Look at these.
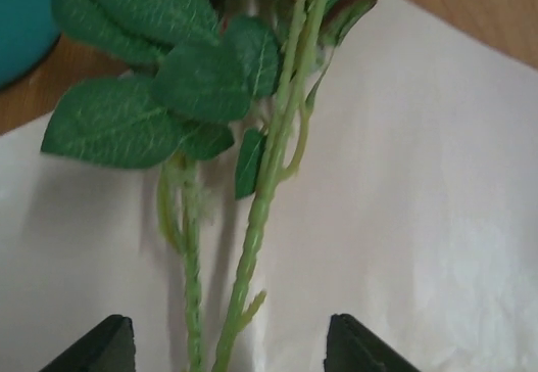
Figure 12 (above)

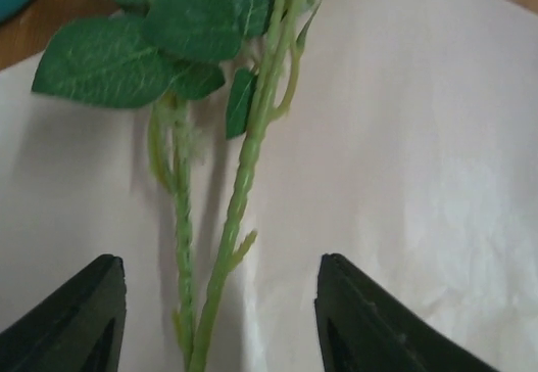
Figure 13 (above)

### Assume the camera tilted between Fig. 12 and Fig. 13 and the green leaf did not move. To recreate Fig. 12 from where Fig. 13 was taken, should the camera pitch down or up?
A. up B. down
A.

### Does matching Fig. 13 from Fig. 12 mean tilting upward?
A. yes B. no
B.

